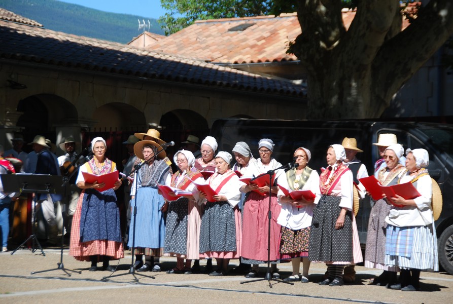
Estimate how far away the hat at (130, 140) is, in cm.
2540.0
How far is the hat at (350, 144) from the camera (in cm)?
2130.0
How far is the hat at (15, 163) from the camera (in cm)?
2490.0
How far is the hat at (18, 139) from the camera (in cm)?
2880.0
